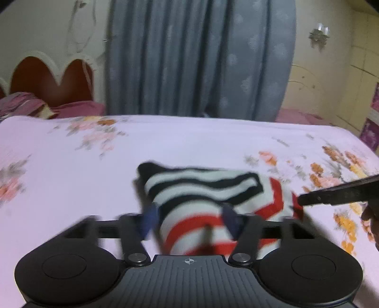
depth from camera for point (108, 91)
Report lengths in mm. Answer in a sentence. Point (108, 91) has a depth from the camera of 1419 mm.
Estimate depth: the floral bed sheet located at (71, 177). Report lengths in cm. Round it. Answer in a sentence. The distance between the lens and the floral bed sheet located at (71, 177) is 29 cm.
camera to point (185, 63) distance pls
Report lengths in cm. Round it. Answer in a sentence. In camera coordinates, point (185, 63) has a depth of 142 cm.
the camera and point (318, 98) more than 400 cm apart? No.
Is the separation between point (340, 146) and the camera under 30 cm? No.
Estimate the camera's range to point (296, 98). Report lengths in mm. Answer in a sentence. The distance between the lens and point (296, 98) is 1864 mm.
